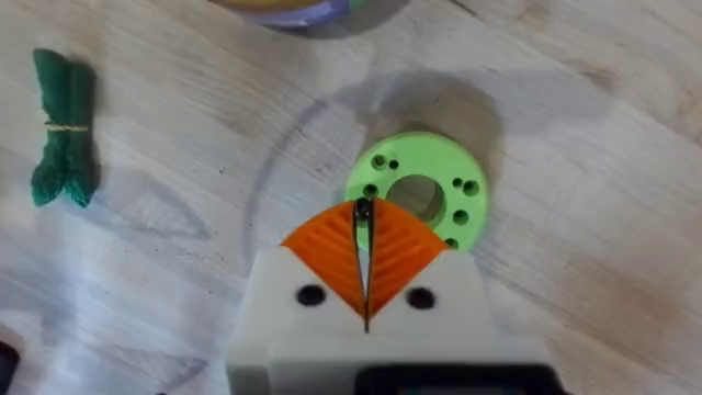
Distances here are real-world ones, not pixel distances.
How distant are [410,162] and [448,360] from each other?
150mm

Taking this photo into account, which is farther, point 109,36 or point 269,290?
point 109,36

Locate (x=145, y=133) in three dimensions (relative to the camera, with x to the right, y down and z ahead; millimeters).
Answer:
(-143, -39, 272)

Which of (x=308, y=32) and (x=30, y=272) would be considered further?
(x=30, y=272)

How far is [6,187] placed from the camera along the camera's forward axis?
28.7 cm

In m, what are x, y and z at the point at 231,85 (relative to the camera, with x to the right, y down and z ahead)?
(-0.081, -0.069, 0.261)

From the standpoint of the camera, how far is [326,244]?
0.552ft

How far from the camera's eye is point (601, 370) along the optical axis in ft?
0.94

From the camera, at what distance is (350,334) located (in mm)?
126

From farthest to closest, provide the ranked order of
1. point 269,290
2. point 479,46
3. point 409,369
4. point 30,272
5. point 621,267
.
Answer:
point 30,272 > point 621,267 > point 479,46 > point 269,290 > point 409,369

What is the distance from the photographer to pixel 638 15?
237 millimetres

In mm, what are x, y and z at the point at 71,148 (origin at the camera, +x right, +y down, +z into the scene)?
(-185, -28, 262)

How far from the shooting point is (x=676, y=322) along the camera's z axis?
27.4 cm

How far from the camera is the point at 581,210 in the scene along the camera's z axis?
0.26 m

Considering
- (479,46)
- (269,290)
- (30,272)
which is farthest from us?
(30,272)

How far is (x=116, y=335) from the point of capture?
12.02 inches

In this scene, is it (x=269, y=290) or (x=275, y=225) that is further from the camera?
(x=275, y=225)

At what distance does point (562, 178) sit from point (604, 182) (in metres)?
0.03

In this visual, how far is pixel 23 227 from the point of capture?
0.958 feet

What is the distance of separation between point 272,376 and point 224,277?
20.1 centimetres

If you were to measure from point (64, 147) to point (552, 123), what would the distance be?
0.31 meters

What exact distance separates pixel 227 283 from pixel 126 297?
7.9 centimetres

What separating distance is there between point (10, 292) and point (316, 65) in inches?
11.35
